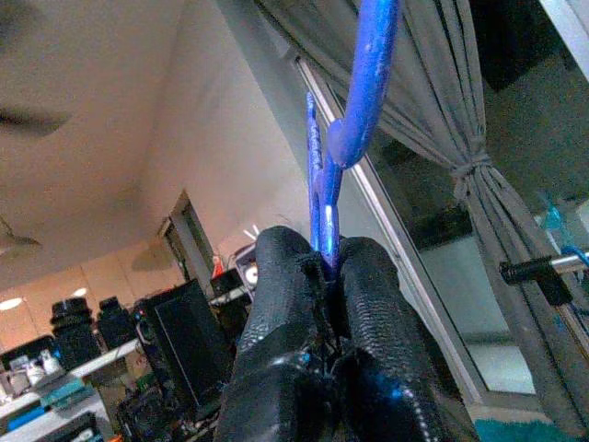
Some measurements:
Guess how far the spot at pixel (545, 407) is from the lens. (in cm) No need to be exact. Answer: 114 cm
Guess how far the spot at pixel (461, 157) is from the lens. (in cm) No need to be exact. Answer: 113 cm
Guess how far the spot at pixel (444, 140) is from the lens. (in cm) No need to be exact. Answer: 115 cm
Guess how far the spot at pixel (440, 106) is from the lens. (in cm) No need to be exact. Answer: 117 cm
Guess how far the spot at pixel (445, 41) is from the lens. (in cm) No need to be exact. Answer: 117 cm
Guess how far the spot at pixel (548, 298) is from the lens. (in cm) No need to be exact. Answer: 42 cm
